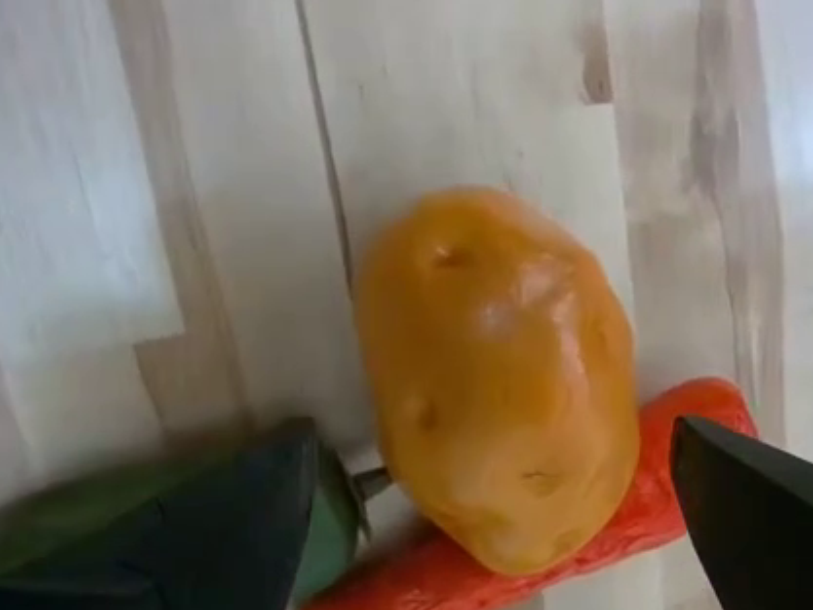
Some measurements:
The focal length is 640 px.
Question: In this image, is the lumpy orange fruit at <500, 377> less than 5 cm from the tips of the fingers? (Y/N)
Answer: Y.

